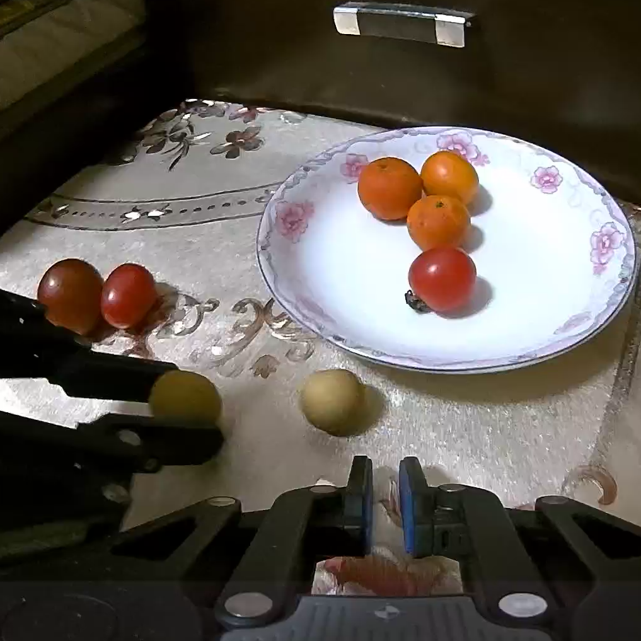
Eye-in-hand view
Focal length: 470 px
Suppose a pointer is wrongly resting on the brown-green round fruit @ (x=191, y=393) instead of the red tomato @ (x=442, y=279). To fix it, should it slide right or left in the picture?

Right

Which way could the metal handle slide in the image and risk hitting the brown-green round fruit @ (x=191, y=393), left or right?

Left

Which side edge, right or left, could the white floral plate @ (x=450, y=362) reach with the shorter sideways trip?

Right

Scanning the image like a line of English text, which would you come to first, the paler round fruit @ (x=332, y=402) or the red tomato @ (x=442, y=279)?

The paler round fruit

